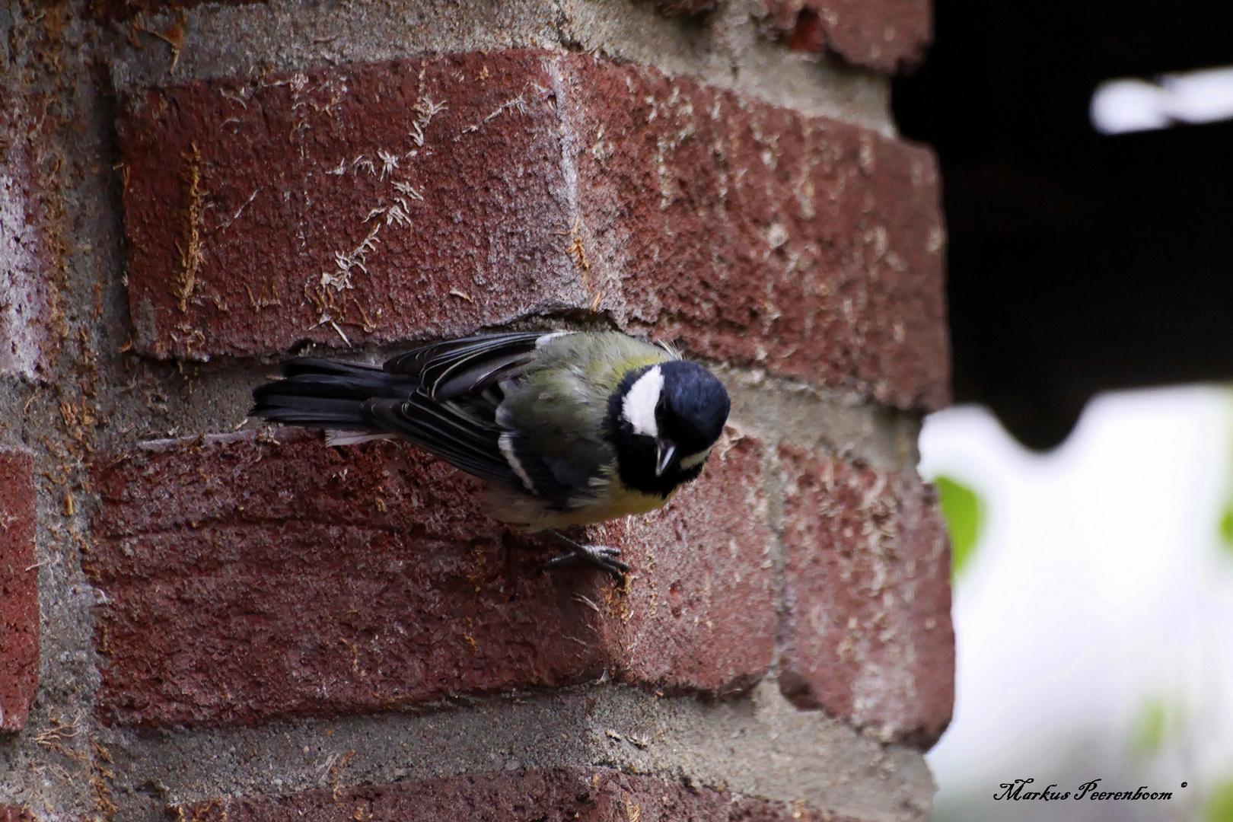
Input: How long is the red brick located at (x=532, y=217) in actual size? A rough figure will do.
Output: 214 mm
